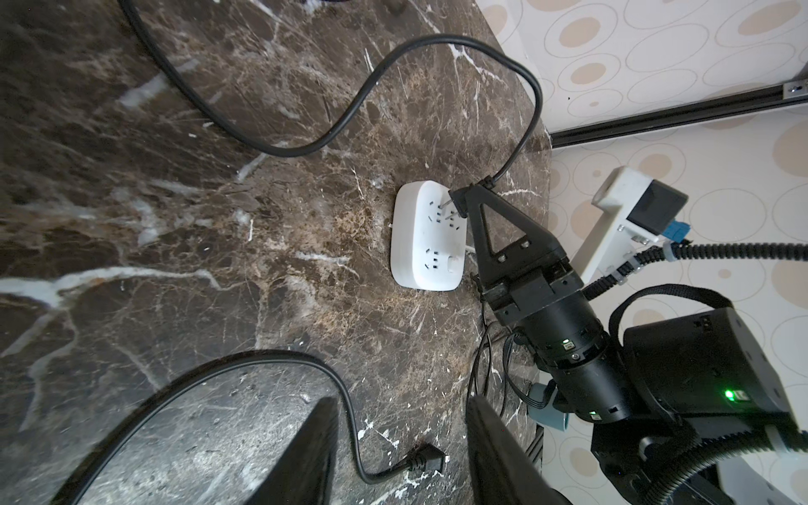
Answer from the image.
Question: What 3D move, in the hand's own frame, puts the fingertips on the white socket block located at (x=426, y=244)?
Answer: right: 0.024 m / down: 0.024 m / forward: 0.173 m

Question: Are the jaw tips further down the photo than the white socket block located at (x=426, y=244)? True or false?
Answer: true

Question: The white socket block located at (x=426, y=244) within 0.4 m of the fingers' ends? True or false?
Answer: true

